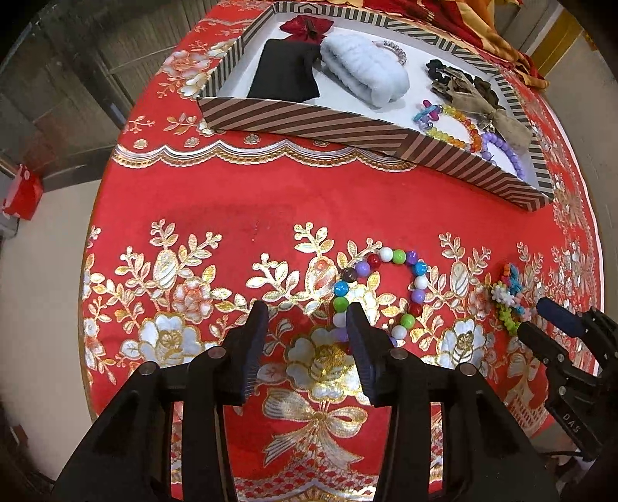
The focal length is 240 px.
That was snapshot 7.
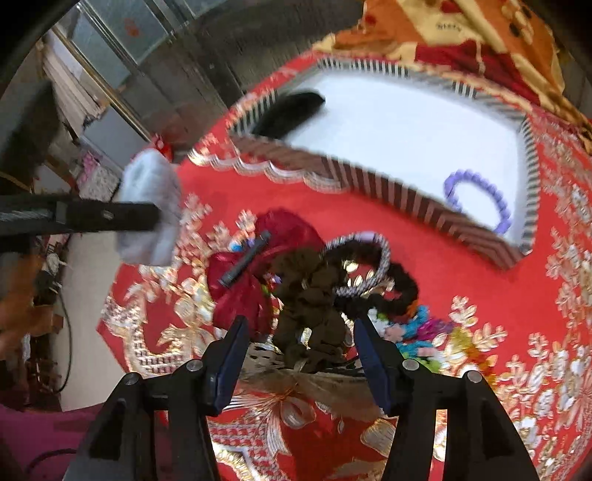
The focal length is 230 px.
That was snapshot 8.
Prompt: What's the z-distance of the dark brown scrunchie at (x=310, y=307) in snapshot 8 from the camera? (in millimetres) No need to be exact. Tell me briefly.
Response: About 145 mm.

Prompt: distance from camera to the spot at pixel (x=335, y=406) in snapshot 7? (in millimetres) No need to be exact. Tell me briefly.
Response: Around 128 mm.

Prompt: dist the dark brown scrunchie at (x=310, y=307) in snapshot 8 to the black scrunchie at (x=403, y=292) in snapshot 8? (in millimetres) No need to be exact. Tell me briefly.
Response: Just about 61 mm.

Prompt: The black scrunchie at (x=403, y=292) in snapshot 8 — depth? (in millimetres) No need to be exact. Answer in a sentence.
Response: It's 135 mm away.

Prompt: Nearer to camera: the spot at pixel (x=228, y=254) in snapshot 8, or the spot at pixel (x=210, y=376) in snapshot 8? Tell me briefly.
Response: Going with the spot at pixel (x=210, y=376) in snapshot 8.

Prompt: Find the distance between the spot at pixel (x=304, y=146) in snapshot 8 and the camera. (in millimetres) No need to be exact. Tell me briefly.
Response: 234 mm from the camera.

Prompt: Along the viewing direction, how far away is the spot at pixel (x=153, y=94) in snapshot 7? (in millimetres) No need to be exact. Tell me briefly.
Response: Depth: 159 mm.

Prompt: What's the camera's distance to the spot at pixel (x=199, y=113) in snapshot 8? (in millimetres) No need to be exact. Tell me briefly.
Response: 1176 mm or so.

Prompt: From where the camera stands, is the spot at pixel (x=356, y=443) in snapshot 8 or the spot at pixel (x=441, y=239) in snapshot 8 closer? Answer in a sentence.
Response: The nearer one is the spot at pixel (x=356, y=443) in snapshot 8.

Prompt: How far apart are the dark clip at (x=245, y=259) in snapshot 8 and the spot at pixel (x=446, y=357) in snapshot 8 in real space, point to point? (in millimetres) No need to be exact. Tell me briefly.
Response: Around 164 mm.

